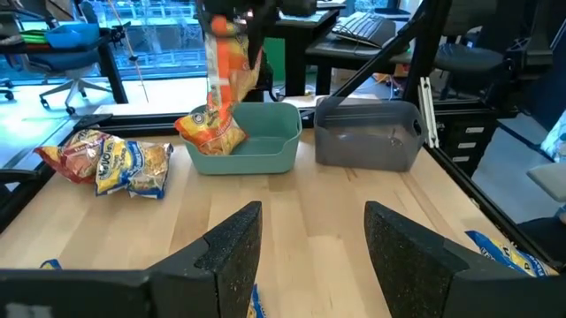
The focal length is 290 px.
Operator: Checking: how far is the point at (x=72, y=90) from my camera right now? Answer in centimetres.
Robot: roughly 273.4cm
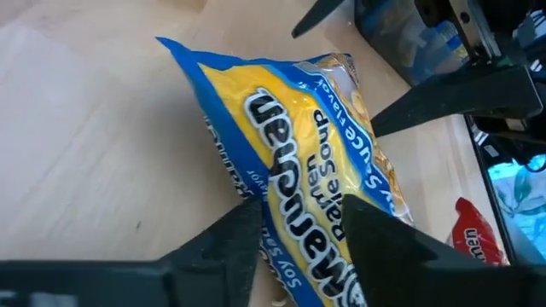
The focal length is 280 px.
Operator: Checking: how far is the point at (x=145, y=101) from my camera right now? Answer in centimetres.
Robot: roughly 11.7cm
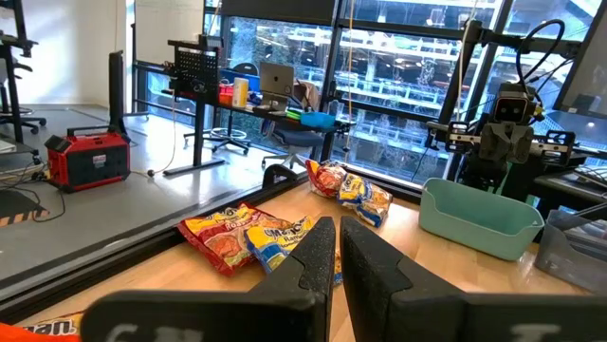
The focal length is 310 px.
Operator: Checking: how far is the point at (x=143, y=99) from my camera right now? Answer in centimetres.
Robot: roughly 405.0cm
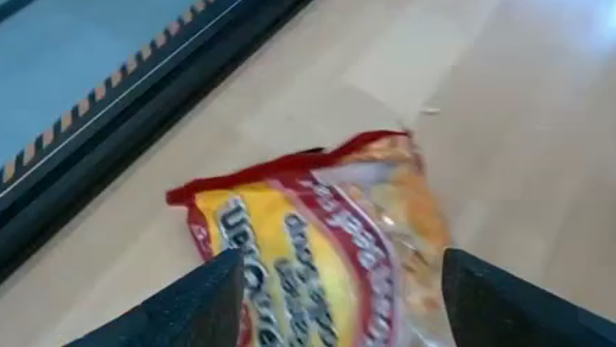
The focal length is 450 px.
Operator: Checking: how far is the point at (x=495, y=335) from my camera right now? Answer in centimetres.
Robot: roughly 8.2cm
